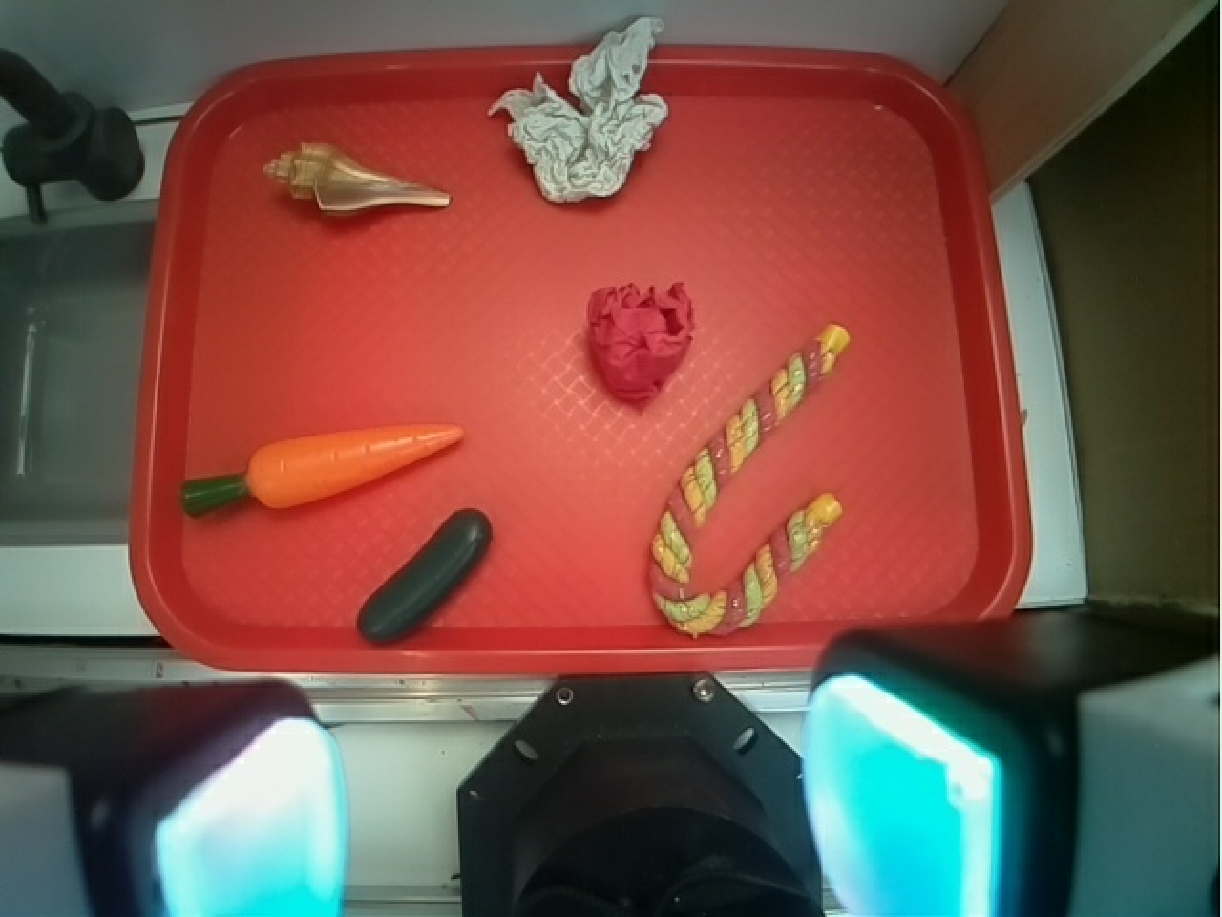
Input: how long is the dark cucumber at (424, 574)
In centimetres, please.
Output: About 7.2 centimetres.
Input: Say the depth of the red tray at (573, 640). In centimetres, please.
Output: About 27.0 centimetres.
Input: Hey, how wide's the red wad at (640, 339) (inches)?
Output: About 1.7 inches.
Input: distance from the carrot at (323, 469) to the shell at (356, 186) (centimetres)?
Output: About 13.3 centimetres.
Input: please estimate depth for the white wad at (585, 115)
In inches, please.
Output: About 11.8 inches.
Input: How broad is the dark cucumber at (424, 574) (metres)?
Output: About 0.022 metres.
